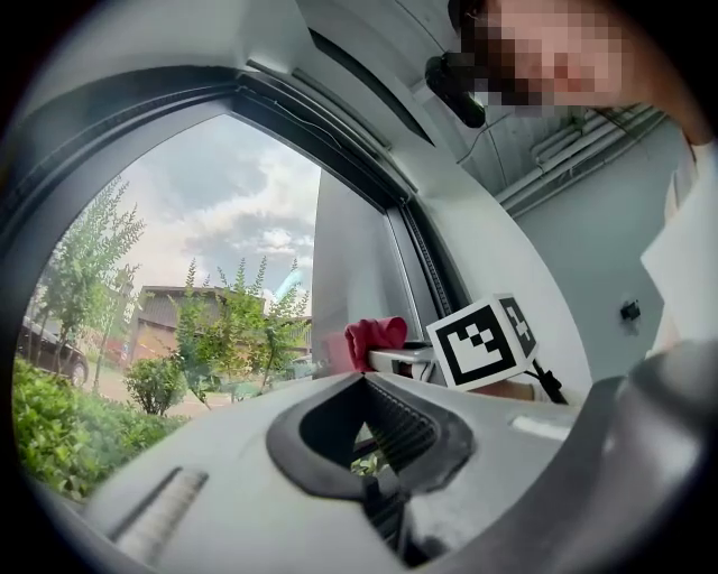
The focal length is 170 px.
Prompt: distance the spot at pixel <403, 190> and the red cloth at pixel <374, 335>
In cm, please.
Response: 59.0 centimeters

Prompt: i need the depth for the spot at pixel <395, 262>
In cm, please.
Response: 59.5 centimeters

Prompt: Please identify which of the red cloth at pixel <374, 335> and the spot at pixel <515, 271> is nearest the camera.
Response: The red cloth at pixel <374, 335>

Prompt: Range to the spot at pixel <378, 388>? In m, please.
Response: 0.089 meters

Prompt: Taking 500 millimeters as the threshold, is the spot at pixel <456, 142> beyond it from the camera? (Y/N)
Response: Y

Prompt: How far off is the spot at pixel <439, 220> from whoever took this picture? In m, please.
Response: 0.555 meters

